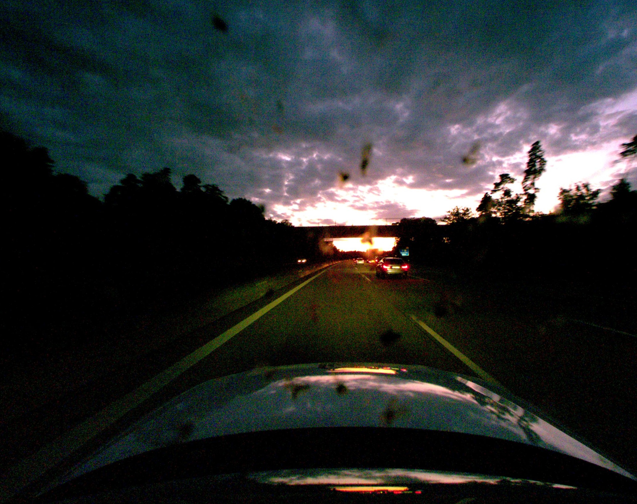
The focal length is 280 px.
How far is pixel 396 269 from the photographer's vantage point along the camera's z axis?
17.9 m

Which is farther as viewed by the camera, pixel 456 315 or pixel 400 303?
pixel 400 303

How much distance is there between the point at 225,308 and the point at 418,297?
637 centimetres

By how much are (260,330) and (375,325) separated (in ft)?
7.84

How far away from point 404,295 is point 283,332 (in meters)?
6.43

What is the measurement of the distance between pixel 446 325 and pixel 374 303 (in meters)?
3.18

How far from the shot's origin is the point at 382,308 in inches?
314

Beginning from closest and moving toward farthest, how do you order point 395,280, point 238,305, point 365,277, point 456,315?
point 456,315 < point 238,305 < point 395,280 < point 365,277

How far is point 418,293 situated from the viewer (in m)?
11.0

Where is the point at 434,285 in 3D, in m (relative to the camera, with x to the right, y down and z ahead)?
(5.98, 1.68, 14.19)

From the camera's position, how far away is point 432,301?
915cm

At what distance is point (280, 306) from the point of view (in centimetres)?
861

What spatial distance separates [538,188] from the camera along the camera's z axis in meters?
74.5

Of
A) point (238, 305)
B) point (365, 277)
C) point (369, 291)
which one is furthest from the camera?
point (365, 277)

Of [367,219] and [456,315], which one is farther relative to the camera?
[367,219]

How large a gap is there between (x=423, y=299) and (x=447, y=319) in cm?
313

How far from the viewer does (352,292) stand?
11600mm

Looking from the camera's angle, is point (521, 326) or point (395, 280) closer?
point (521, 326)

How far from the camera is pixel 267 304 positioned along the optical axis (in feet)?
29.8

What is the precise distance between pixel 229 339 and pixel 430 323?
4.19m

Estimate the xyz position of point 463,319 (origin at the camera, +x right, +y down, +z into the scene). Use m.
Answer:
(3.42, 1.56, 6.42)

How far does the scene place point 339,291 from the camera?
12180 mm

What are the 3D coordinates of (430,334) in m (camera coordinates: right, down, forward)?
(2.15, 1.56, 5.28)
